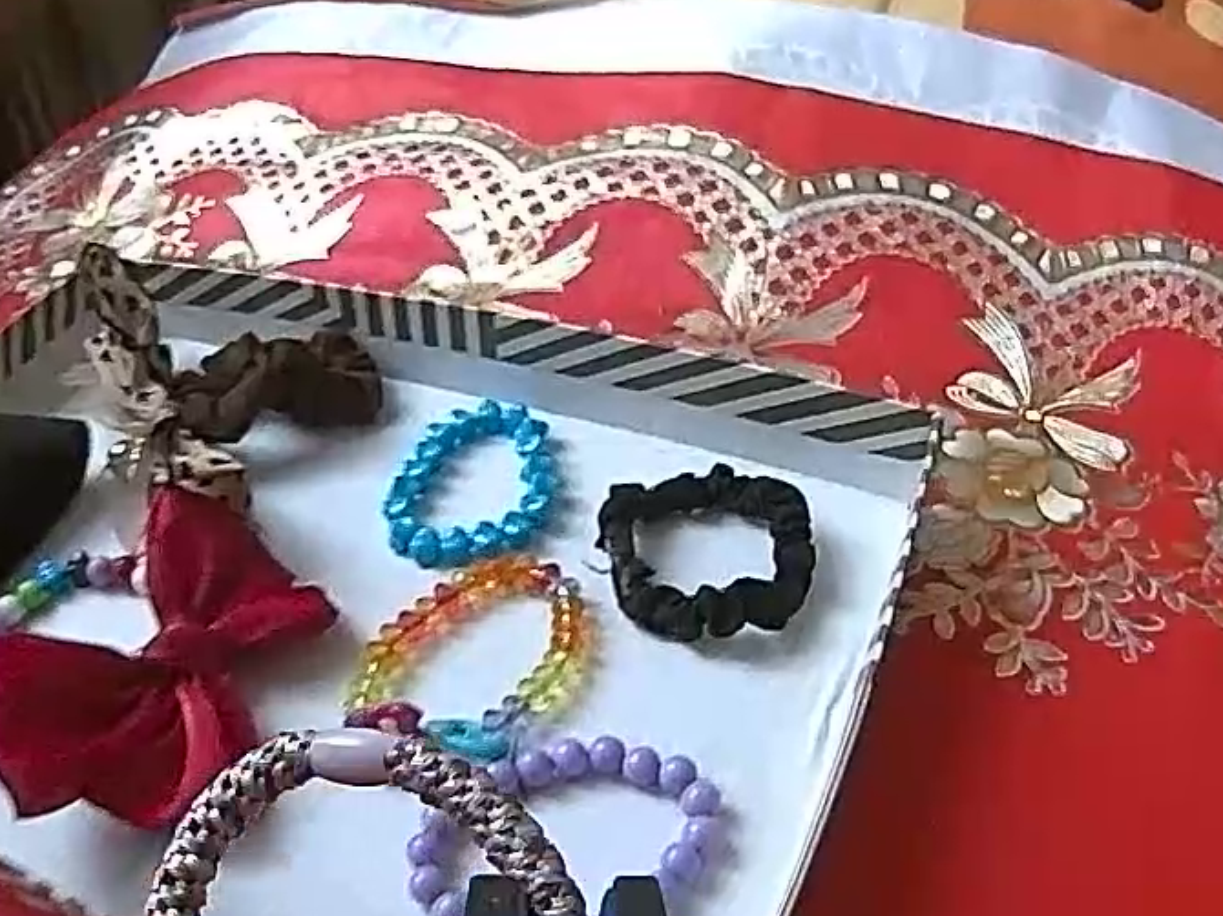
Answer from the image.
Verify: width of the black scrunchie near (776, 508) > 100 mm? No.
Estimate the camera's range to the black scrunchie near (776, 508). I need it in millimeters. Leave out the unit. 316
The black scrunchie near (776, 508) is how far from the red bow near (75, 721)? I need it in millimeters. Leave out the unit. 200
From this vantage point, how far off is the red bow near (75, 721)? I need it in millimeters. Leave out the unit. 270
